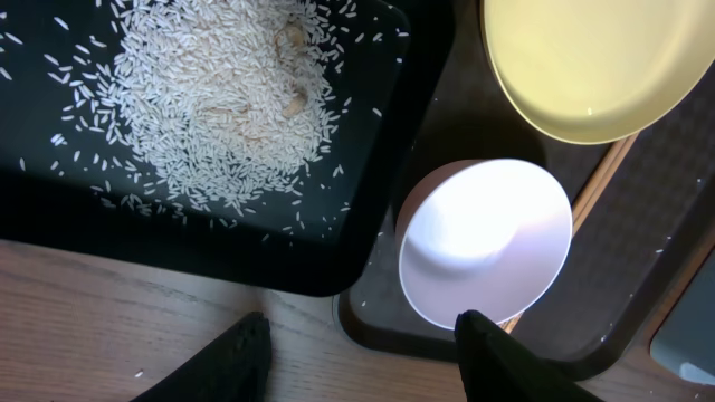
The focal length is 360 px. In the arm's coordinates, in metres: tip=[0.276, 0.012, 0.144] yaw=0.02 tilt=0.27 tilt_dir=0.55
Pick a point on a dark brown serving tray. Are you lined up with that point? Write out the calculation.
Dark brown serving tray: pixel (651, 217)
Where the gripper would land: (305, 180)
Gap right in the picture ≈ 0.296 m
Gap up in the picture ≈ -0.047 m
Picture right, in the arm's axes = (cos(yaw), sin(yaw)) = (cos(0.02), sin(0.02)) = (1.000, 0.020)
Picture up, in the arm's axes = (-sin(yaw), cos(yaw)) = (-0.020, 1.000)
Move = gap right × picture right + gap up × picture up = 0.296 × (1.000, 0.020) + (-0.047) × (-0.020, 1.000) = (0.297, -0.041) m
Target = tip + move = (0.276, 0.012) + (0.297, -0.041) = (0.573, -0.029) m
Distance to move = √(0.297² + (-0.041)²) = 0.300 m
Lined up (within 0.02 m)? 0.300 ≥ 0.02, so no
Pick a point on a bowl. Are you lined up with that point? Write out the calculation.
Bowl: pixel (483, 229)
Where the gripper would land: (305, 180)
Gap right in the picture ≈ 0.130 m
Gap up in the picture ≈ -0.043 m
Picture right, in the arm's axes = (cos(yaw), sin(yaw)) = (cos(0.02), sin(0.02)) = (1.000, 0.020)
Picture up, in the arm's axes = (-sin(yaw), cos(yaw)) = (-0.020, 1.000)
Move = gap right × picture right + gap up × picture up = 0.130 × (1.000, 0.020) + (-0.043) × (-0.020, 1.000) = (0.131, -0.040) m
Target = tip + move = (0.276, 0.012) + (0.131, -0.040) = (0.407, -0.028) m
Distance to move = √(0.131² + (-0.040)²) = 0.137 m
Lined up (within 0.02 m)? 0.137 ≥ 0.02, so no
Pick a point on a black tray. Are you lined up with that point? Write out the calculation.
Black tray: pixel (308, 262)
Where the gripper would land: (305, 180)
Gap right in the picture ≈ 0.000 m
Gap up in the picture ≈ -0.056 m
Picture right, in the arm's axes = (cos(yaw), sin(yaw)) = (cos(0.02), sin(0.02)) = (1.000, 0.020)
Picture up, in the arm's axes = (-sin(yaw), cos(yaw)) = (-0.020, 1.000)
Move = gap right × picture right + gap up × picture up = 0.000 × (1.000, 0.020) + (-0.056) × (-0.020, 1.000) = (0.001, -0.056) m
Target = tip + move = (0.276, 0.012) + (0.001, -0.056) = (0.277, -0.044) m
Distance to move = √(0.001² + (-0.056)²) = 0.056 m
Lined up (within 0.02 m)? 0.056 ≥ 0.02, so no
